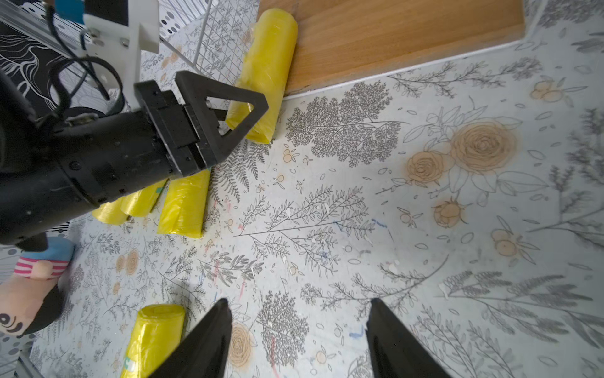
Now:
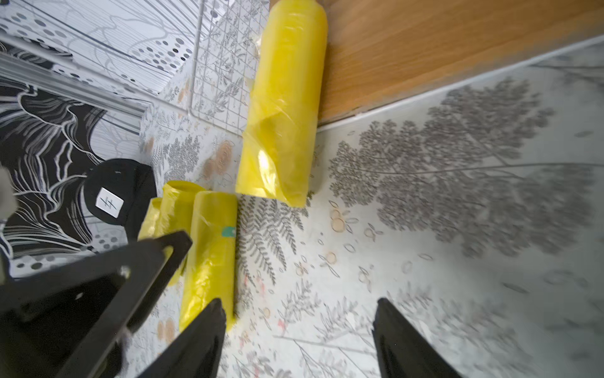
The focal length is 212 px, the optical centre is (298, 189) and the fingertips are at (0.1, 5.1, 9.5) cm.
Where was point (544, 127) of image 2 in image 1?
[388, 105]
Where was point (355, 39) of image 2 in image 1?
[312, 45]
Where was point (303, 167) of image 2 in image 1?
[272, 119]
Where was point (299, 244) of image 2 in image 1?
[260, 173]
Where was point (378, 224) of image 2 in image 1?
[310, 155]
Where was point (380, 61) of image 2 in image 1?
[323, 61]
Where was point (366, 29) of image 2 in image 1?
[318, 41]
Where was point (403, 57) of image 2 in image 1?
[334, 60]
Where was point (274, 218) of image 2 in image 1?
[244, 157]
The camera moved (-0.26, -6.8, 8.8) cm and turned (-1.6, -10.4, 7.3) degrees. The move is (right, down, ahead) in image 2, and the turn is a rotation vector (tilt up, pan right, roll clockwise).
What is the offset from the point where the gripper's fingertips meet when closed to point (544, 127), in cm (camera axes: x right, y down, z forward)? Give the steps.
Match in image 1: (388, 105)
Lens distortion: small
Without the rotation = (388, 105) rotated by (1.6, 10.4, -7.3) degrees = (426, 75)
Disparity in x = 426 - 544 = -118 px
Pixels from centre = 426 - 298 = 128 px
Depth = (focal length * move right - pixels from centre * move ahead) / disparity = (212 * (-0.26) - 128 * 8.8) / (-118) = (-55.12 - 1126.4) / (-118) = -1181.52 / (-118) = 10.0 cm
Right of the camera: about 11.7 cm
Down from the camera: about -2.7 cm
Offset = (right, down, depth) - fingertips = (11.7, -2.7, 10.0) - (0.1, 5.1, 9.5) = (11.6, -7.8, 0.5) cm
If I closed now, would that point be between the fingertips? no
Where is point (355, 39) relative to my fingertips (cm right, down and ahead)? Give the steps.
Match in image 1: (312, 45)
Lens distortion: small, but non-square pixels can throw off triangulation
Estimated depth: about 15.9 cm
Right of the camera: about 4.3 cm
Down from the camera: about -10.5 cm
Offset = (right, down, depth) - fingertips = (4.3, -10.5, 15.9) - (0.1, 5.1, 9.5) = (4.2, -15.6, 6.4) cm
If I closed now, would that point be between the fingertips? no
